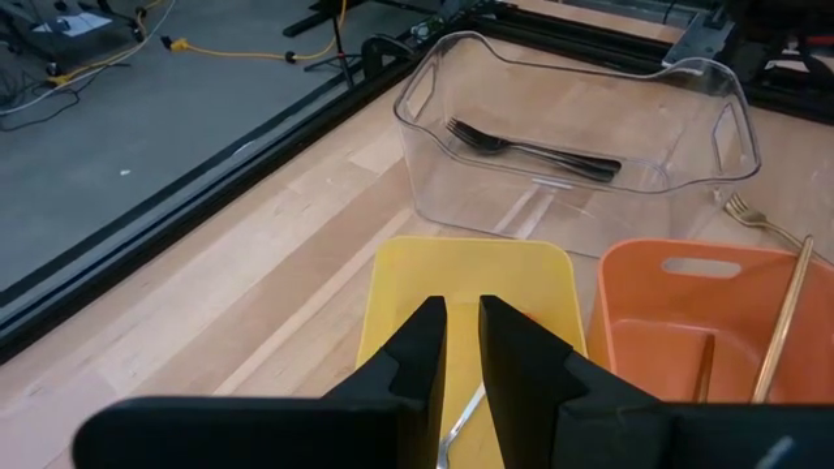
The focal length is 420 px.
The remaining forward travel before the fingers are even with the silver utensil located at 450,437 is 10.8 cm.
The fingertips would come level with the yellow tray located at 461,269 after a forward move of 17.7 cm.
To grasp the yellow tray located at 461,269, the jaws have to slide right.
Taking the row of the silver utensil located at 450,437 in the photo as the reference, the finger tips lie above it.
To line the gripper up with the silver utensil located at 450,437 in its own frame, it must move 15.1 cm down.
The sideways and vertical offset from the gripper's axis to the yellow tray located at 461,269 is 1.8 cm right and 6.7 cm down.
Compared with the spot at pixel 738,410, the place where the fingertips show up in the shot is higher.
